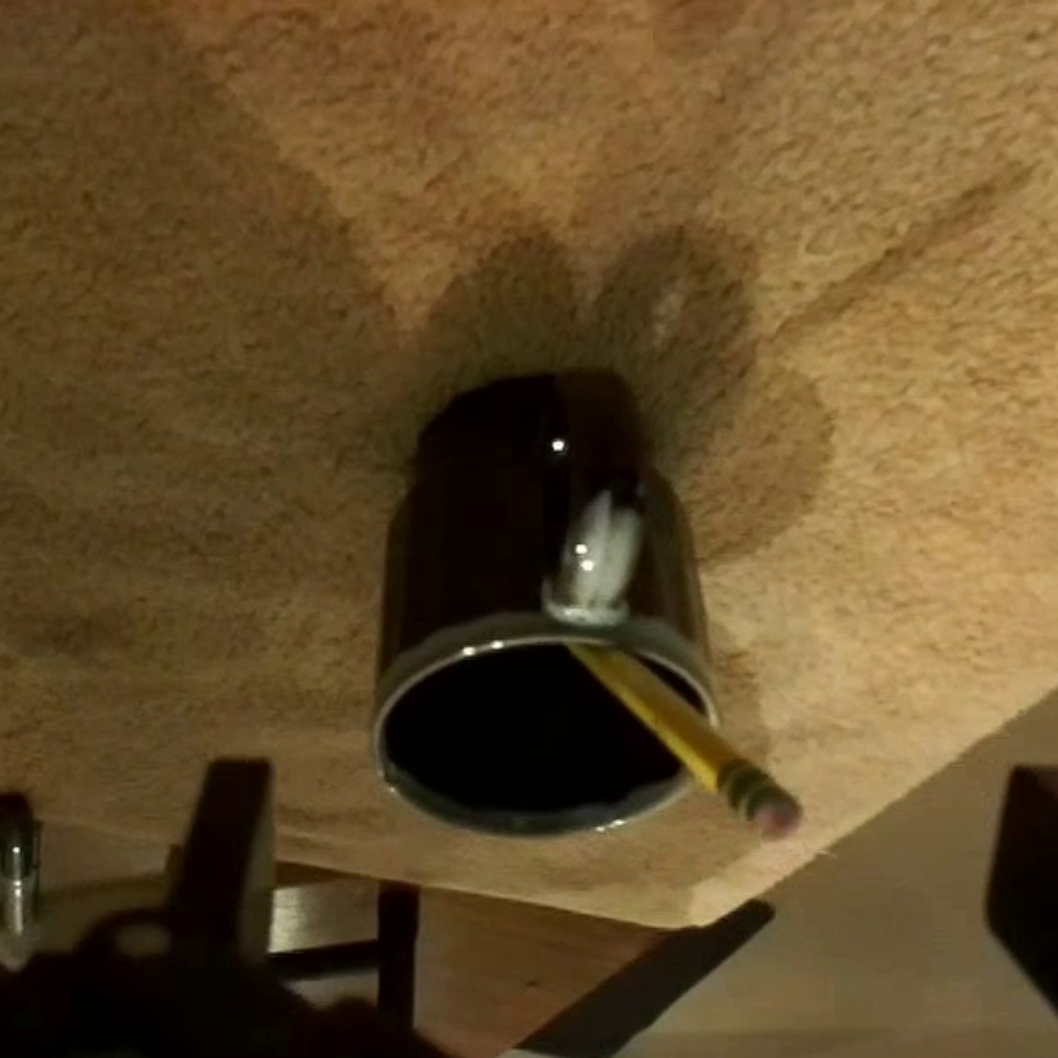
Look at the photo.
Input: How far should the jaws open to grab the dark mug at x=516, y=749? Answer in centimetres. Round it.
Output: ~6 centimetres
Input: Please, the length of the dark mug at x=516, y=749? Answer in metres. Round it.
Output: ~0.10 metres
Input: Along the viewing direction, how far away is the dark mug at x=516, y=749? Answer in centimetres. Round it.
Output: ~31 centimetres
